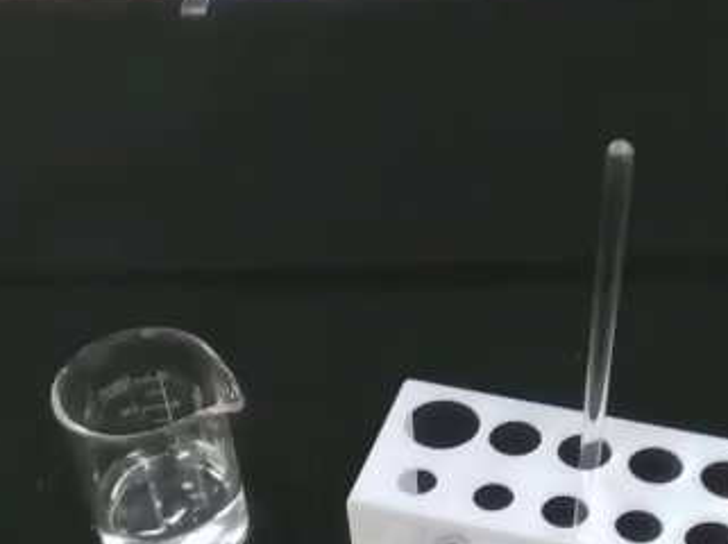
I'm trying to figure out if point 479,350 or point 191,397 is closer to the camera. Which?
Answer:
point 191,397
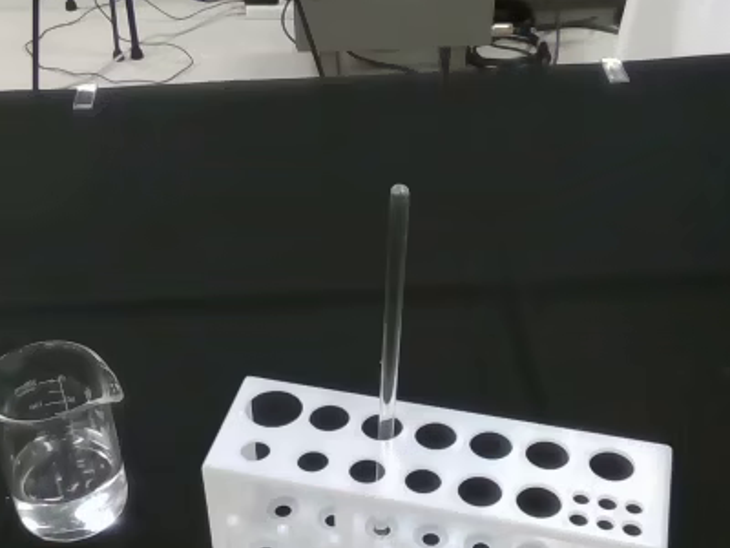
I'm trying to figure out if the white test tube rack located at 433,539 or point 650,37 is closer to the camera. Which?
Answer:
white test tube rack located at 433,539
